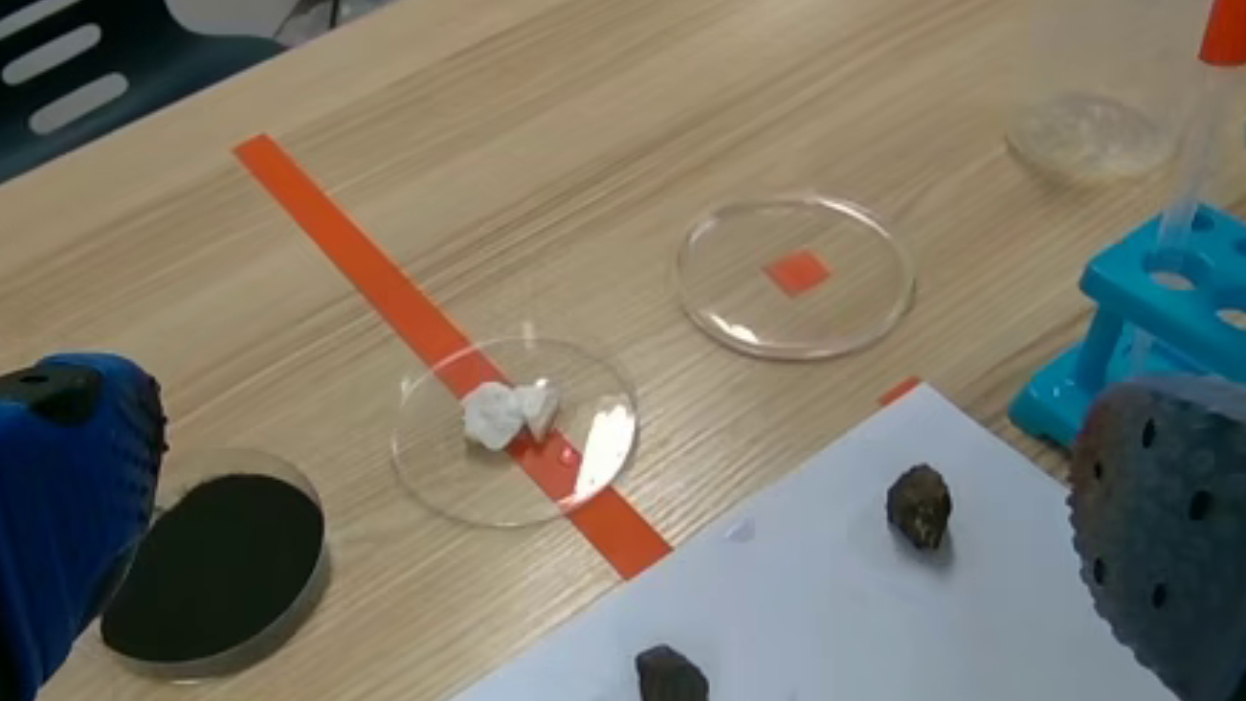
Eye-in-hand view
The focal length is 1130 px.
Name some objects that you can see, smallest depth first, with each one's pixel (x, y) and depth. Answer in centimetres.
1. dark brown rock: [920, 504]; 35.0 cm
2. black round disc: [228, 573]; 38.4 cm

